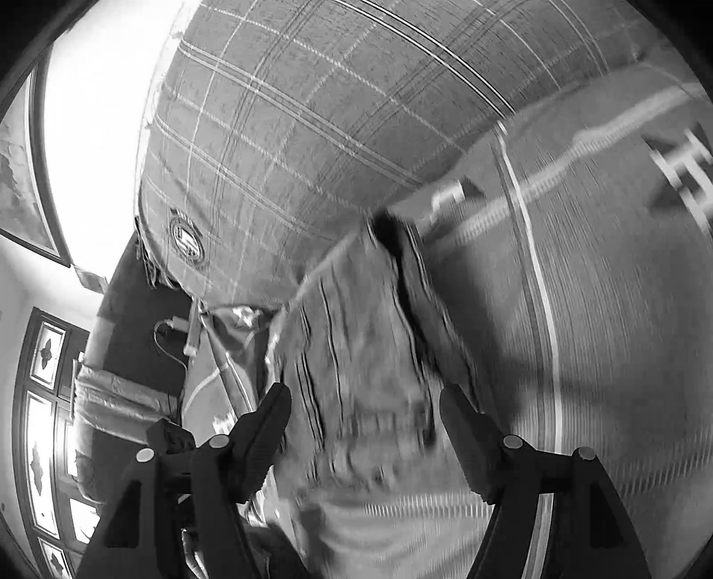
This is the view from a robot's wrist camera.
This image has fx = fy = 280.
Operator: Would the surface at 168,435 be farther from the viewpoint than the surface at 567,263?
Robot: Yes
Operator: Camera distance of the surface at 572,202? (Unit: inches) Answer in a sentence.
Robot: I'd say 5.1 inches.
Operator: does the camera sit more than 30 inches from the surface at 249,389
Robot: No
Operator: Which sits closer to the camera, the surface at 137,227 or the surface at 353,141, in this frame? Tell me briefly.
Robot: The surface at 353,141.
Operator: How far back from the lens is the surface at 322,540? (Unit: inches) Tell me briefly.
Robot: Roughly 8.9 inches from the viewpoint.
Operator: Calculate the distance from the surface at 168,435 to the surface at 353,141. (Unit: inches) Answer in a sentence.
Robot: They're about 15.3 inches apart.
